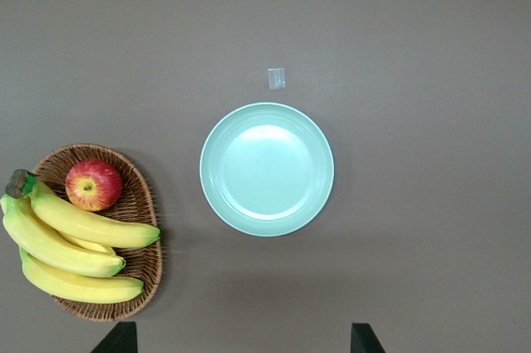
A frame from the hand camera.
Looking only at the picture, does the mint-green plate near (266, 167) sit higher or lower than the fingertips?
Higher.
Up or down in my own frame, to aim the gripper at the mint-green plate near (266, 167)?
Up.
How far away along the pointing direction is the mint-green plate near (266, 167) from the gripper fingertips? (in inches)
15.5 in.
